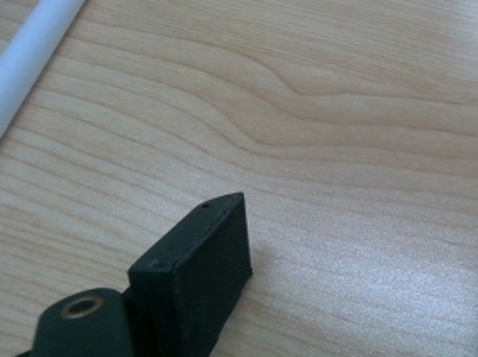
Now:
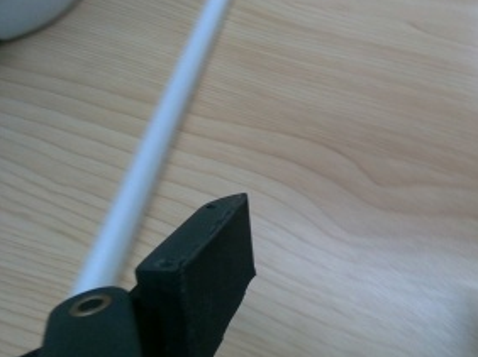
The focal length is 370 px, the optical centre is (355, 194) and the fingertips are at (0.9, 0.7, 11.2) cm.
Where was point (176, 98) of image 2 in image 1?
[65, 1]
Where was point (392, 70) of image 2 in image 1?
out of view
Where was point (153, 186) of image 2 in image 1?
[26, 95]
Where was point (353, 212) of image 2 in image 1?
[266, 121]
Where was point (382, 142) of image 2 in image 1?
[307, 51]
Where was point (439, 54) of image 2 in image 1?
out of view
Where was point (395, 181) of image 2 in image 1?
[319, 91]
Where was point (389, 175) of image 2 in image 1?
[312, 84]
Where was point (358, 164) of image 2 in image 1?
[277, 73]
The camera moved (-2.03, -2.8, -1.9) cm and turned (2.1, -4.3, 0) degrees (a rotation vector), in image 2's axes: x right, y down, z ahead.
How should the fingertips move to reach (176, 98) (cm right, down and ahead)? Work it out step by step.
Same point in image 1: (65, 1)
Lens distortion: small
With the camera's turn undone = (65, 1) rotated by (-2.1, 4.3, 0) degrees = (112, 27)
Parallax in y = 27 - 98 = -71 px
Pixels from centre = 27 - 194 = -167 px
Depth = (focal length · move down - pixels from centre · move ahead) / parallax = (370 · (-2.8) - (-167) · (-1.9)) / (-71) = (-1036 - 317.3) / (-71) = -1353.3 / (-71) = 19.1 cm
Right of the camera = (x - centre x) · depth / focal length = (176 - 355) · 19.1 / 370 = -9.2 cm
Down from the camera = (y - centre y) · depth / focal length = (98 - 194) · 19.1 / 370 = -5.0 cm
From the fingertips = (right, down, depth) - fingertips = (-9.2, -5.0, 19.1) - (0.9, 0.7, 11.2) = (-10.1, -5.7, 7.9) cm
Between the fingers? no
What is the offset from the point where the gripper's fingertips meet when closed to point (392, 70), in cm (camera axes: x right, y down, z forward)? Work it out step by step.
Same point in image 1: out of view, so can't triangulate
Estimated depth ≈ 19.3 cm
Right of the camera = (x - centre x) · depth / focal length = (392 - 355) · 19.3 / 370 = 1.9 cm
Down from the camera = (y - centre y) · depth / focal length = (70 - 194) · 19.3 / 370 = -6.5 cm
From the fingertips = (right, down, depth) - fingertips = (1.9, -6.5, 19.3) - (0.9, 0.7, 11.2) = (1.0, -7.2, 8.1) cm
Between the fingers? no
